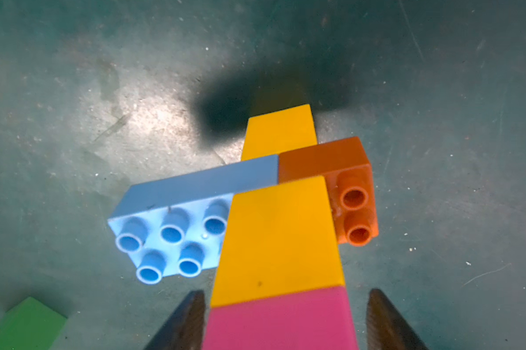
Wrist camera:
<question>which way does the orange brick located at (342, 178) need to move to get to the blue bar? left or right?</question>
<answer>left</answer>
<question>For a robot that picked up the pink brick located at (282, 348), which way would it carry it to reach the loose green brick located at (12, 343), left or right in the frame?</question>
<answer>left</answer>
<question>Considering only the image's vertical axis, to reach the orange brick located at (342, 178), which way does the loose green brick located at (12, 343) need to move?</question>
<answer>up</answer>
<question>Which way does the yellow-and-pink column have to go in the picture to reach the pink brick located at (282, 348)? Up or down?</question>
<answer>down</answer>
<question>Horizontally in the photo, is the path from the blue bar to the yellow-and-pink column to the right or to the left?</question>
<answer>right</answer>
